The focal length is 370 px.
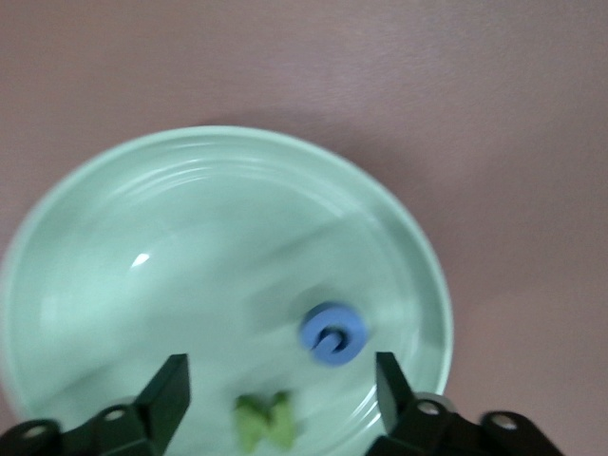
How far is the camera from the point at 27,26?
0.501 feet

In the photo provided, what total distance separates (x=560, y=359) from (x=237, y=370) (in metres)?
0.173

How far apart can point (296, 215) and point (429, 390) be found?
10.3 centimetres

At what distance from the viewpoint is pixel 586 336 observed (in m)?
0.193

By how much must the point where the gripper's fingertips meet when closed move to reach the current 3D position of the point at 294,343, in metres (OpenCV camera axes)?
(0.005, -0.002, 0.023)

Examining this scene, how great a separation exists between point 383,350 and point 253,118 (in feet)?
0.425

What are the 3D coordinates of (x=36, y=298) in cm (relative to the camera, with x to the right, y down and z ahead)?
(-12.1, 3.1, 16.3)

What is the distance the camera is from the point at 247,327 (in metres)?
0.184

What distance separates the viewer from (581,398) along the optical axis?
202 millimetres

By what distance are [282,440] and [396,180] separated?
14.7 centimetres

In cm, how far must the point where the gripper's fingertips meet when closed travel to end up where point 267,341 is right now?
2.4

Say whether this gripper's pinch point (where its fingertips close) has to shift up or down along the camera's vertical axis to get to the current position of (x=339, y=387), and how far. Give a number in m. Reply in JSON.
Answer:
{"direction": "down", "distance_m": 0.023}

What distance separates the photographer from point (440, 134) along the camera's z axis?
16.6 centimetres

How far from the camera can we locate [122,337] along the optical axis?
0.602 feet

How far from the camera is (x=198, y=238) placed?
0.565 feet

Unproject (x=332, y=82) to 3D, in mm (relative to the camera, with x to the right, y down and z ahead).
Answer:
(11, -64, 160)

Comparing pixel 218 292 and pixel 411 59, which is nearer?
pixel 411 59

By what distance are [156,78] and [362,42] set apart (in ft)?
0.297

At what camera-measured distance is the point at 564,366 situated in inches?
7.76

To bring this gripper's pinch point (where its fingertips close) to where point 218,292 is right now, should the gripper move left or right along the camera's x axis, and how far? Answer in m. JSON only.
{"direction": "left", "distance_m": 0.032}

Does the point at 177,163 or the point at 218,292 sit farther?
the point at 218,292

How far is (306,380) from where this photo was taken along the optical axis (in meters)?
0.192

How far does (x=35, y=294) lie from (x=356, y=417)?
6.55 inches

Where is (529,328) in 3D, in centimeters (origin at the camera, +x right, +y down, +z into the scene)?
(11.7, 5.2, 19.1)
